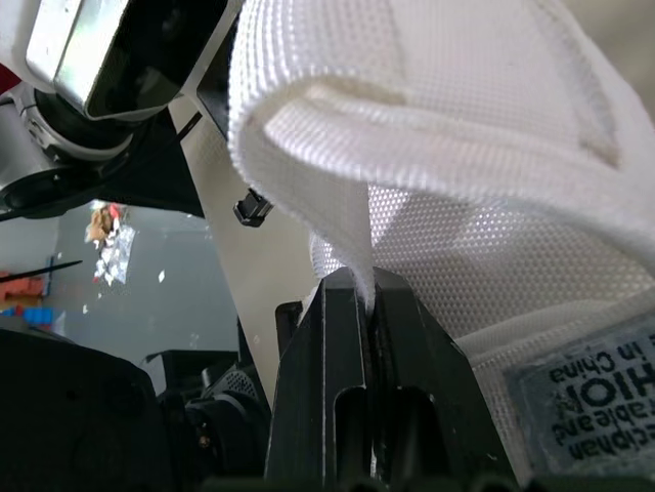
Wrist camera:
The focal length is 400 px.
Which has the lower depth value, the point at [236, 260] or the white strap @ [408, 104]? The white strap @ [408, 104], by the look of it.
I want to know how far the point at [216, 218] is from the camera. Close to 28.8cm.
Given the point at [465, 367] and the point at [133, 472], return the one farther from the camera. The point at [133, 472] sits farther back.
Measure the white strap @ [408, 104] to the point at [428, 289], straight line. approx 5.6cm
